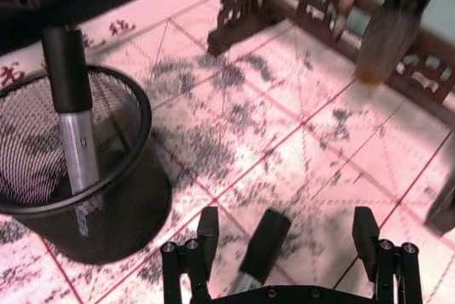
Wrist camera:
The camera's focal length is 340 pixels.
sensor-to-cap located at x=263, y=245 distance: 212 mm.
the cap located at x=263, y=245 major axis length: 45 mm.
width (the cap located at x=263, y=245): 20 mm.
